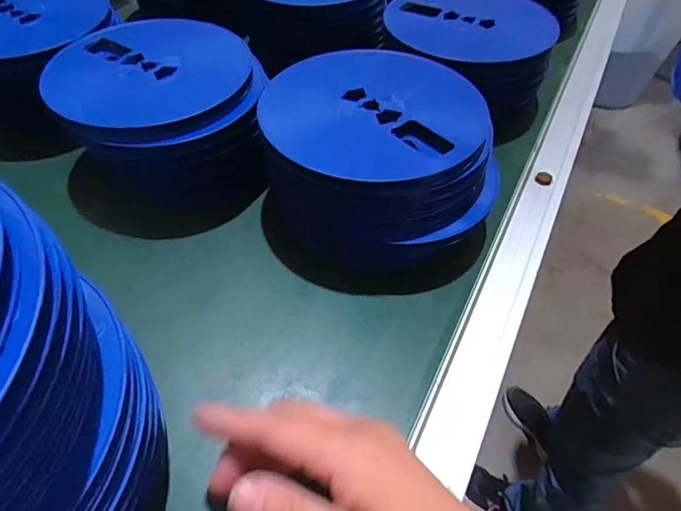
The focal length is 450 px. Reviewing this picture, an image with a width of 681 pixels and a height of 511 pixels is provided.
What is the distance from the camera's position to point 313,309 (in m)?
0.340

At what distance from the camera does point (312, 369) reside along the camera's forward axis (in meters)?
0.311

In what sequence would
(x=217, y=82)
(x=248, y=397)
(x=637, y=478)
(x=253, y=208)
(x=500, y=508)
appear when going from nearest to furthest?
(x=248, y=397) < (x=217, y=82) < (x=253, y=208) < (x=500, y=508) < (x=637, y=478)

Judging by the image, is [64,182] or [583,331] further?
[583,331]

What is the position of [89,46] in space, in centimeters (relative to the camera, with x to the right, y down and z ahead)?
(-22.7, -18.9, 39.3)

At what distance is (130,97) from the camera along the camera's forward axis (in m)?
0.353

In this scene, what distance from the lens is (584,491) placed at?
49.03 inches

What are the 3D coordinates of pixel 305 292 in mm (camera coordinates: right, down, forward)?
(-27, 29, 349)

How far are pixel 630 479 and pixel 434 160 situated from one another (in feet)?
5.207

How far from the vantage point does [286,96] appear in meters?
0.357

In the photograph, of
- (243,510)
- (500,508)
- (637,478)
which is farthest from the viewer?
(637,478)

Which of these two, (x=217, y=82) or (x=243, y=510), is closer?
(x=243, y=510)

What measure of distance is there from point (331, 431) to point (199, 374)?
147mm

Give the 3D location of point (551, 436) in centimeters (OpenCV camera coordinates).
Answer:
(55.4, 47.9, 124.3)

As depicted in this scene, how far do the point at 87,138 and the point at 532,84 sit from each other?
0.437m

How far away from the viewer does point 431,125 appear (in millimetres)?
344

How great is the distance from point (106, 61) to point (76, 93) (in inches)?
2.07

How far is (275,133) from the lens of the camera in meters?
0.327

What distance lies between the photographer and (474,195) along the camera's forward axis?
1.193 feet

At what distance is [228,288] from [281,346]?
0.224 feet

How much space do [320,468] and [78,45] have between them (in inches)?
16.48

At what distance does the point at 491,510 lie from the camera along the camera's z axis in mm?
1220

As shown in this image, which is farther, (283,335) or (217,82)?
(217,82)
